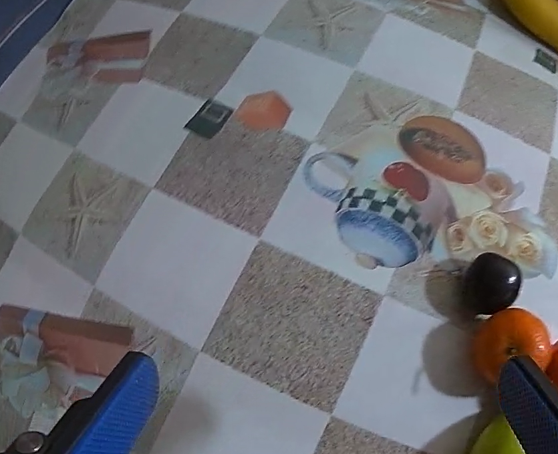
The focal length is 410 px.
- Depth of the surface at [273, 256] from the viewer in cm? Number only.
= 19.9
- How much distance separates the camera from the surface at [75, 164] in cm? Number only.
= 22.5
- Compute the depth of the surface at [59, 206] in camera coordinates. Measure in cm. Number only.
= 21.6
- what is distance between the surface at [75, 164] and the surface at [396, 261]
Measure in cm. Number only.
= 19.2
